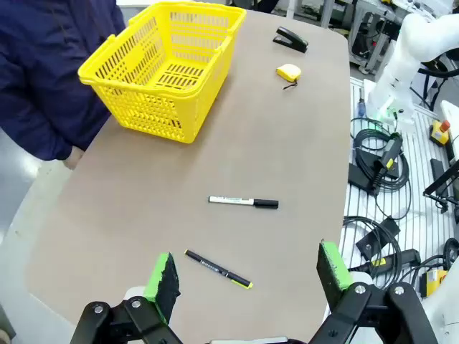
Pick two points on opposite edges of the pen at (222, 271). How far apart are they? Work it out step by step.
Real span: about 13.3 cm
Edge pixels: (185, 252), (251, 287)
Apparent span = sqrt((251 - 185)^2 + (287 - 252)^2) = 75 px
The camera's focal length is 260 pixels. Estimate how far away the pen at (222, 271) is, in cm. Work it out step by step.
Distance = focal length * real span / apparent span = 260 * 13.3 / 75 = 46.1 cm
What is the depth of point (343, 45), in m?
0.83
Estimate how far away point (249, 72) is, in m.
0.71
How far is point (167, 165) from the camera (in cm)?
54.4
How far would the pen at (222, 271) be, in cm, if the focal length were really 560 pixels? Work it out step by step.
Distance = focal length * real span / apparent span = 560 * 13.3 / 75 = 99.3 cm
